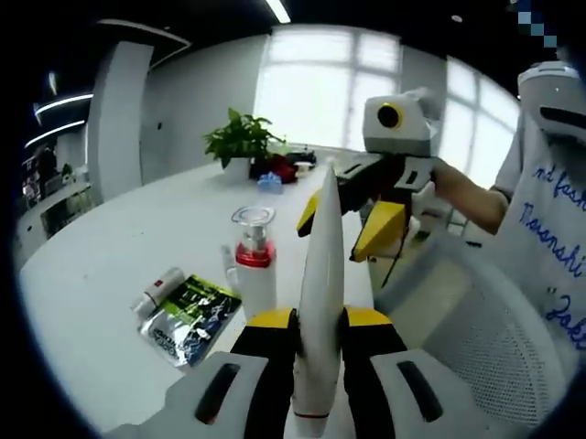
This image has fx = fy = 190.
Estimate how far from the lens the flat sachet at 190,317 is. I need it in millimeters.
218

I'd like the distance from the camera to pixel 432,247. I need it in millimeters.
247

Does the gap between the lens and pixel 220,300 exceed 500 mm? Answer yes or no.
No.

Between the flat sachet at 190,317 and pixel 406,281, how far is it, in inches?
13.1

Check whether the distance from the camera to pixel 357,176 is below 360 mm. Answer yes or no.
Yes.

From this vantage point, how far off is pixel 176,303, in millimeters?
233

